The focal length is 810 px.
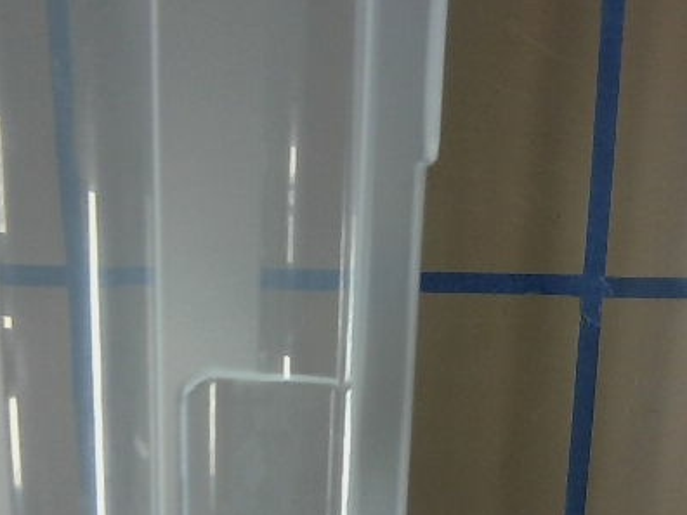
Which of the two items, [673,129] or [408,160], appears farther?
[673,129]

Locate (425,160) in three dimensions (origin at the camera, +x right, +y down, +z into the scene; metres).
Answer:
(0.017, -0.020, 0.169)

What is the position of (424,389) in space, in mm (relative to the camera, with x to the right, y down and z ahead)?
(38, 63, 381)

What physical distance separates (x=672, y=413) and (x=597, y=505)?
58 millimetres

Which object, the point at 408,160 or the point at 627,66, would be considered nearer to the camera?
the point at 408,160

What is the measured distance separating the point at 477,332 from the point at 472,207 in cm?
5.9

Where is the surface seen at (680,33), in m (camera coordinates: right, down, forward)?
(0.145, -0.096, 0.346)

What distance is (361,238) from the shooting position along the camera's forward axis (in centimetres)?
17.5

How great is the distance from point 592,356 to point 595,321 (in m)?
0.017

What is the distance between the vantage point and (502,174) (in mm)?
361

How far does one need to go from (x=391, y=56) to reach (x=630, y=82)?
0.220 metres

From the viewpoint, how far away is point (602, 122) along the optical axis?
1.163ft

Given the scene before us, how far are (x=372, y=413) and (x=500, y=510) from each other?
0.783 ft

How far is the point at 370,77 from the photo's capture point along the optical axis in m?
0.169

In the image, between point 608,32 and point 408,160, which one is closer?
point 408,160

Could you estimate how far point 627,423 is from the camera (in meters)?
0.378

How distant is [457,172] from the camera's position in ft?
1.188

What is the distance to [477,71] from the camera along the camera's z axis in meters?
0.354

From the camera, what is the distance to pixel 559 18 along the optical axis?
13.69 inches

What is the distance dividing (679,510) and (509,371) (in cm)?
11.3

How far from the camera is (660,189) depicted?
14.10 inches
